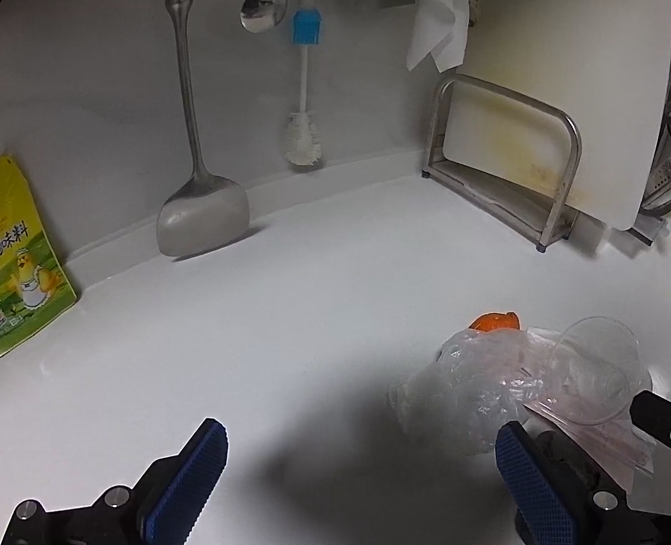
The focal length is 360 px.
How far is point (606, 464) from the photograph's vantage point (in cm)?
17.3

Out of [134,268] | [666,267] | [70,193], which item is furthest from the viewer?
[666,267]

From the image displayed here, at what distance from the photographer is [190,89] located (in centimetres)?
24.0

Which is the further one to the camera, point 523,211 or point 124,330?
point 523,211

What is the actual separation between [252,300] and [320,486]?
0.565 ft

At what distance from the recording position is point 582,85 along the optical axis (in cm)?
27.7

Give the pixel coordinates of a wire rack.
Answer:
(503, 165)

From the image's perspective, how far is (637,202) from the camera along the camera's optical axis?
269mm

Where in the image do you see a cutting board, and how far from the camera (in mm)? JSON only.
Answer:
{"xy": [563, 78], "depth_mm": 293}

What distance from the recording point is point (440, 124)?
46.1 cm

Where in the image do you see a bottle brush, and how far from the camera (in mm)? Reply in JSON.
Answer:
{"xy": [302, 106], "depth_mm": 366}

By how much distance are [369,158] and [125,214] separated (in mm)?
306

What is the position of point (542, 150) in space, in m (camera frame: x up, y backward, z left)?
(0.146, -0.342, -0.226)

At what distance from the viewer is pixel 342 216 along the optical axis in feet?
1.375

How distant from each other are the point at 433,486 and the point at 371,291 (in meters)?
0.178

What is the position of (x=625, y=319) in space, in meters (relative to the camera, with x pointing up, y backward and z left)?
(-0.039, -0.298, -0.314)

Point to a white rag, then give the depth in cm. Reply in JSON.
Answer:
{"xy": [441, 19], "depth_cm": 29.7}

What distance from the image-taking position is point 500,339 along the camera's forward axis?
0.235 m

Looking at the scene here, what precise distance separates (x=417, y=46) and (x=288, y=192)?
0.736ft

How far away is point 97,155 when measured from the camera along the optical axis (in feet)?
0.906

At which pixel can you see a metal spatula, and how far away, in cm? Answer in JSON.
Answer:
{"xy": [200, 207], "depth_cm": 30.0}

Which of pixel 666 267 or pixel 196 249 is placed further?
pixel 666 267

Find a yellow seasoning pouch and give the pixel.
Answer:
[6,260]
